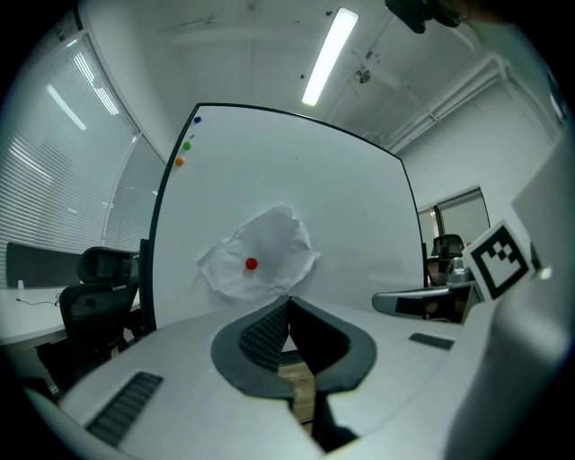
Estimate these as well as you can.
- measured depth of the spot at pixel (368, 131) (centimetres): 220.7
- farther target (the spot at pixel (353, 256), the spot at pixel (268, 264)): spot at pixel (353, 256)
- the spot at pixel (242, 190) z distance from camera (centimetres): 37.0
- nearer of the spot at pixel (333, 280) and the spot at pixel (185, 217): spot at pixel (185, 217)
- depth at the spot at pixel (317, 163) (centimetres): 46.7
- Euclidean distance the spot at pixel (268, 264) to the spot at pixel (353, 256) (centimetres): 28.5
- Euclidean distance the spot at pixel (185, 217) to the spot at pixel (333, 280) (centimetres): 46.3
